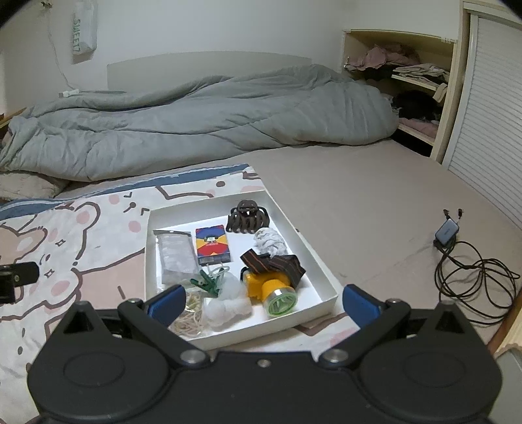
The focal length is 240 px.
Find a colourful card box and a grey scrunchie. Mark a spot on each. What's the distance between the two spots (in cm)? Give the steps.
Colourful card box: at (213, 245), depth ≈ 44.4 cm
Grey scrunchie: at (271, 243), depth ≈ 42.6 cm
Gap in the image plane ≈ 10.7 cm
Depth gap = 44.4 - 42.6 = 1.8 cm
Distance = √(gap in the image plane² + depth gap²) = √(10.7² + 1.8²) = 10.9 cm
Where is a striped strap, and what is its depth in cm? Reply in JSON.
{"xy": [286, 265], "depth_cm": 36.6}
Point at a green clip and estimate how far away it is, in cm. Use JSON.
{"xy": [207, 282], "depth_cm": 36.8}
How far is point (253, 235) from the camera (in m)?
0.505
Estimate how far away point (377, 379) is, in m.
0.044
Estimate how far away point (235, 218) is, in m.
0.506
